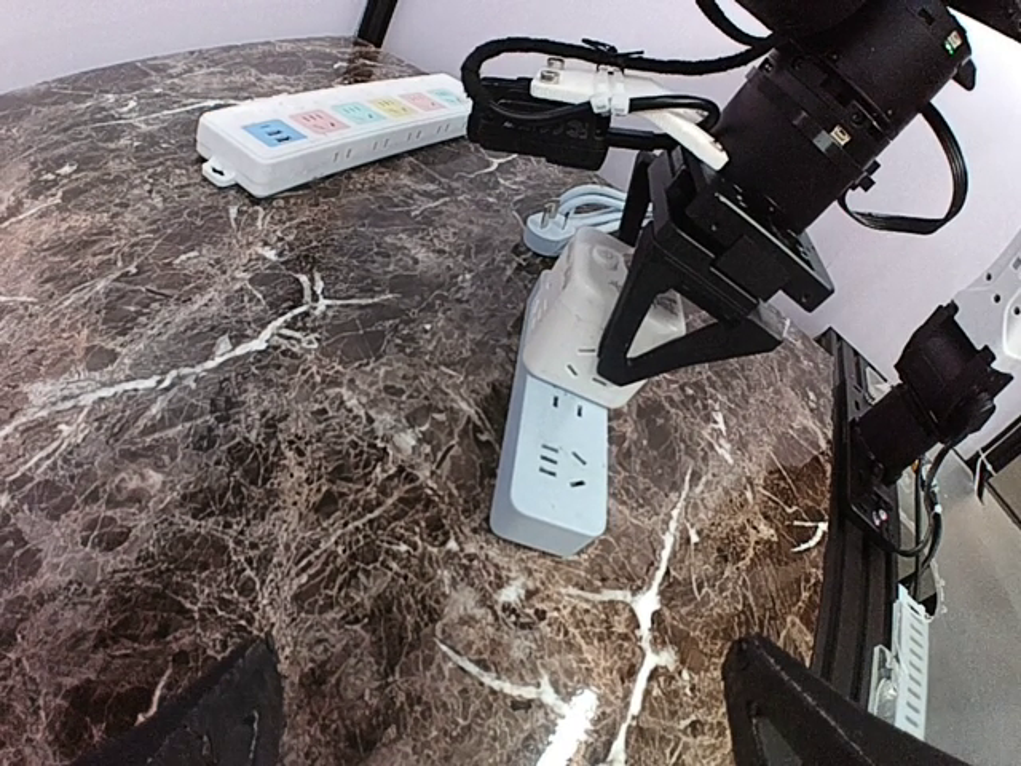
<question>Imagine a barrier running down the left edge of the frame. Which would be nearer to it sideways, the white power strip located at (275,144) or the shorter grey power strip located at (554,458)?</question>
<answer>The white power strip</answer>
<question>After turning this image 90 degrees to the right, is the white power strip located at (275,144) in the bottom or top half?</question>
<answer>Top</answer>
